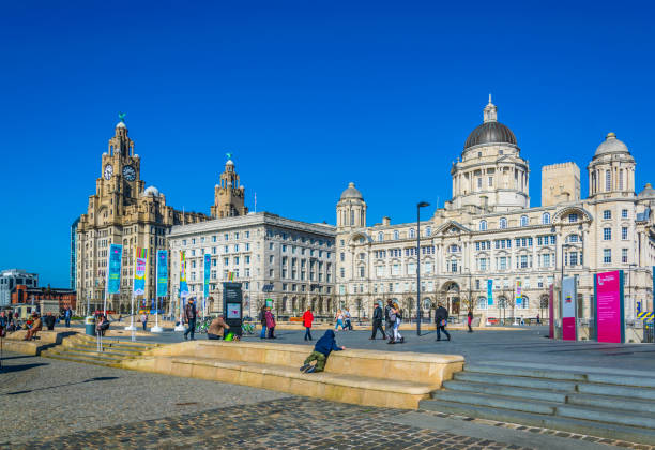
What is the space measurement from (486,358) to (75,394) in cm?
1096

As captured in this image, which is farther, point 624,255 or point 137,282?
point 624,255

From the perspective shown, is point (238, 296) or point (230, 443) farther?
point (238, 296)

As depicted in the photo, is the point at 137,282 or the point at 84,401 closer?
the point at 84,401

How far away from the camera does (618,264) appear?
241 ft

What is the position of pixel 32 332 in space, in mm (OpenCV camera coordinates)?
(-16094, 5871, 30359)

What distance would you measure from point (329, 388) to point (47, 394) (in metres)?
7.42

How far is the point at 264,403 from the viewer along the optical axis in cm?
1305

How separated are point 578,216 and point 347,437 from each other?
76.1 metres

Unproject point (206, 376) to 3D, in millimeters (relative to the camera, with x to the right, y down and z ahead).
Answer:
(-3829, 4773, 17531)

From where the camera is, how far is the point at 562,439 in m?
9.23

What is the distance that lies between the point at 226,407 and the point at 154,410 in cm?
155

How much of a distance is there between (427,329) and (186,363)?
25897 millimetres

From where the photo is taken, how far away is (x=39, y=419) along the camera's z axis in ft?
37.1

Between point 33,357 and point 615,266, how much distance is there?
230ft

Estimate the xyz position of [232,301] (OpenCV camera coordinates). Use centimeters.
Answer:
(-466, 376, 2734)

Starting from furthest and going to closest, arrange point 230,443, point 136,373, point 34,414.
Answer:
1. point 136,373
2. point 34,414
3. point 230,443

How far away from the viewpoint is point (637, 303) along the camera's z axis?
7269cm

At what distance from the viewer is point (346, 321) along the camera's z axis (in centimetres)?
4425

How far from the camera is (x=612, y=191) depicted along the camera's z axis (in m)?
74.7

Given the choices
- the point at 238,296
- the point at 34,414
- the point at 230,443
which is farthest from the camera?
the point at 238,296

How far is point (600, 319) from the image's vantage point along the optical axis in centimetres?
2634

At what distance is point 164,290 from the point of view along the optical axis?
43344 millimetres
